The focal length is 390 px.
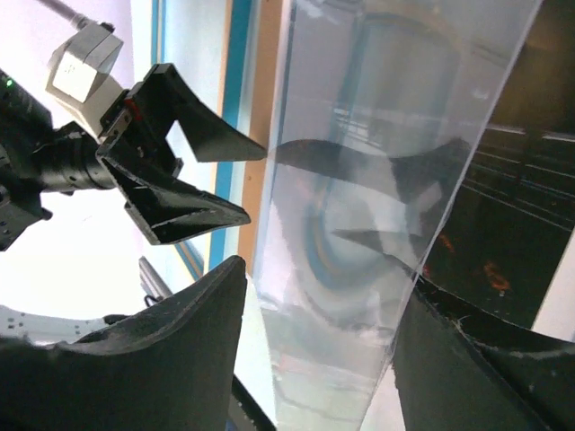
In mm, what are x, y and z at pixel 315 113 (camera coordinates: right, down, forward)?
(23, -82, 311)

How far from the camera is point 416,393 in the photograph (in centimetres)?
9.5

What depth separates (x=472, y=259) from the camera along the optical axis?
0.680 feet

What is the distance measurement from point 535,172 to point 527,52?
0.06 metres

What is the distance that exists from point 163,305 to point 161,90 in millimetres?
303

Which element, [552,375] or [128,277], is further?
[128,277]

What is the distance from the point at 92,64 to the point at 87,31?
0.03 metres

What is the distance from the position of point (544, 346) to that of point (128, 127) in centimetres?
33.5

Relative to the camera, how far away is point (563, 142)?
0.16 meters

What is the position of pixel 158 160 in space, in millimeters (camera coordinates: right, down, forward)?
(-118, -51, 365)

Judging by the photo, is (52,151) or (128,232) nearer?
(52,151)

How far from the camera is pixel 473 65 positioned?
0.633 feet

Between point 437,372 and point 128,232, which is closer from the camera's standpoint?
point 437,372

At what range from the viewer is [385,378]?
27.8 cm

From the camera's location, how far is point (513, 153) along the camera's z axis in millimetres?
182

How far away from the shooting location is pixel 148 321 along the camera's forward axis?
8.6 cm

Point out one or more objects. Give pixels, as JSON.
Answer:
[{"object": "tilted clear sheet", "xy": [379, 136]}]

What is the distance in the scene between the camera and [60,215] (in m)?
0.93
